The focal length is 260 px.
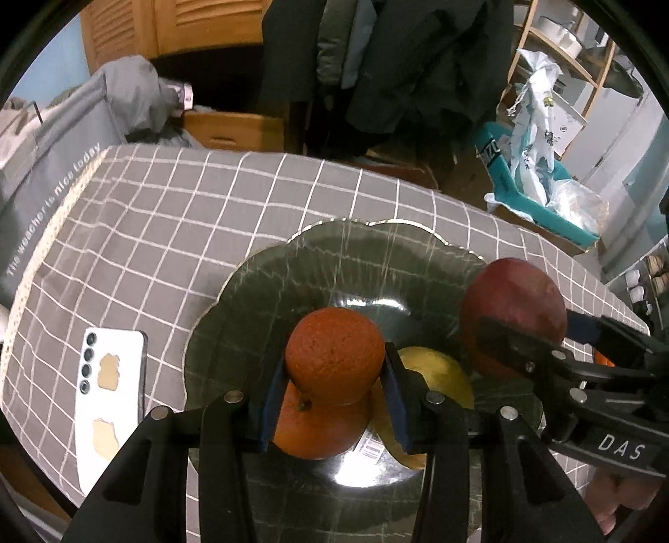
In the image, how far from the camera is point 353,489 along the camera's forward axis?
14.0cm

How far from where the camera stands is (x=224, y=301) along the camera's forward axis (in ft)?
0.525

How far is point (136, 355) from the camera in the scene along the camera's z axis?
0.153 meters

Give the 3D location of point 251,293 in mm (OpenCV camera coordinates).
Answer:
(-61, 9, 185)

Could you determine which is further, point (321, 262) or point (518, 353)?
point (321, 262)

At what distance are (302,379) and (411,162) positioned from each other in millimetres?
733

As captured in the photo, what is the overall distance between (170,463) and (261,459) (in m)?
0.114

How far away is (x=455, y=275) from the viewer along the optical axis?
19.2cm

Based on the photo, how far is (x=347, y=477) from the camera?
144 millimetres

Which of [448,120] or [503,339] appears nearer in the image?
[503,339]

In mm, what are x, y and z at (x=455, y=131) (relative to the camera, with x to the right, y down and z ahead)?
(264, -323, 434)

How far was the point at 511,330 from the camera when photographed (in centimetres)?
9.3

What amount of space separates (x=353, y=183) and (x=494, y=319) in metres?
0.185

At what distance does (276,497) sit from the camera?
0.124 meters

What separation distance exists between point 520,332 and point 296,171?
0.230 m

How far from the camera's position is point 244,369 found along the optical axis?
16.7cm

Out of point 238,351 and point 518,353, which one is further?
point 238,351

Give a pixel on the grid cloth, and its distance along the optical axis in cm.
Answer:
[167, 217], 21.2 cm
